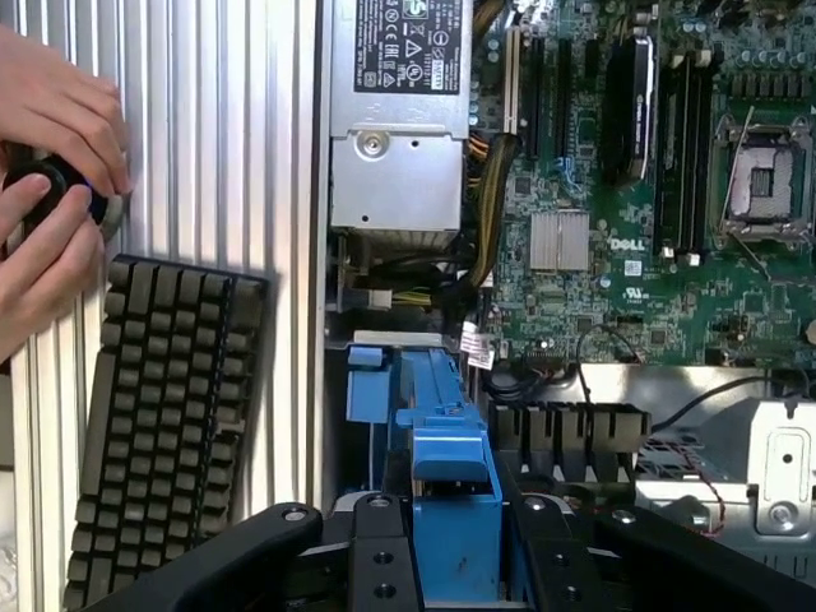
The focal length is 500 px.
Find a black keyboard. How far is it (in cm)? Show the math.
Position in the image: (171, 395)
Edges: (87, 431), (240, 453)
Span in pixels = √((240 - 87)² + (453 - 431)²) = 155 px
Actual span ≈ 12.0 cm
Distance = focal length · actual span / span in pixels = 500 · 12.0 / 155 = 38.7 cm
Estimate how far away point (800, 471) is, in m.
0.314
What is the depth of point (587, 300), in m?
0.391
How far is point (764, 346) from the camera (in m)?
0.391
